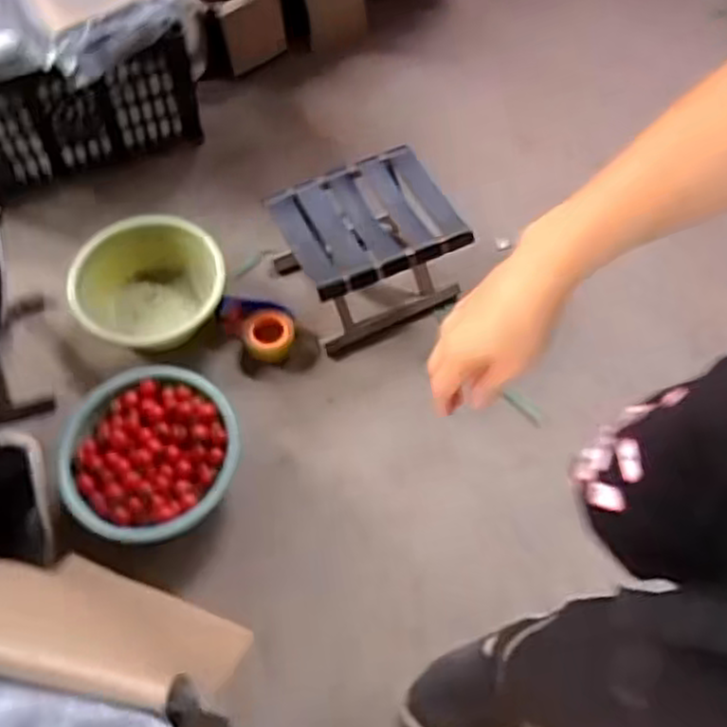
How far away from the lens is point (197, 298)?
142.3 centimetres

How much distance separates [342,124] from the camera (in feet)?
5.63

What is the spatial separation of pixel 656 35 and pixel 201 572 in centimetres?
187.3

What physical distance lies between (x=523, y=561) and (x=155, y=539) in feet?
1.79

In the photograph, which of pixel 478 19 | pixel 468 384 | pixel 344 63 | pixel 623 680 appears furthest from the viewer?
pixel 478 19

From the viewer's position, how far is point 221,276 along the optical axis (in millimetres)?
1356

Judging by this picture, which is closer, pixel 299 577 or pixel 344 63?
pixel 299 577

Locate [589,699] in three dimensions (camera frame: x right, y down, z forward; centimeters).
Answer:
(19.8, 28.9, 69.9)

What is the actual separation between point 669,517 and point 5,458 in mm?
924

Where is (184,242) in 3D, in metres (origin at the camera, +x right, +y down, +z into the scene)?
(-0.340, -0.233, 1.394)

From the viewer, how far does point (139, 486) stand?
1119 millimetres

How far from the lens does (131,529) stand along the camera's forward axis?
1105mm

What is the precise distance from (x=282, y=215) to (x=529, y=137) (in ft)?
3.00

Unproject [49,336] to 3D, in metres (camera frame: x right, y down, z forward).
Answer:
(-0.557, -0.051, 1.328)

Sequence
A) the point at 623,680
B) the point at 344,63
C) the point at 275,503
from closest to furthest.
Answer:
1. the point at 623,680
2. the point at 275,503
3. the point at 344,63

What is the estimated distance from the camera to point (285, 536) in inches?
46.59

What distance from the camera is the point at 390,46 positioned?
1.73 m

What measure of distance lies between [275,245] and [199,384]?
14.13 inches

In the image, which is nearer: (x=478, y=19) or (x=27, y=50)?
(x=27, y=50)

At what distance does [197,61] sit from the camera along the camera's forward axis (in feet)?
5.51

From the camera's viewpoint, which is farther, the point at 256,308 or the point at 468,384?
the point at 256,308

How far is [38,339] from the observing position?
1315 mm

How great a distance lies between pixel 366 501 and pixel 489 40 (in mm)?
1296
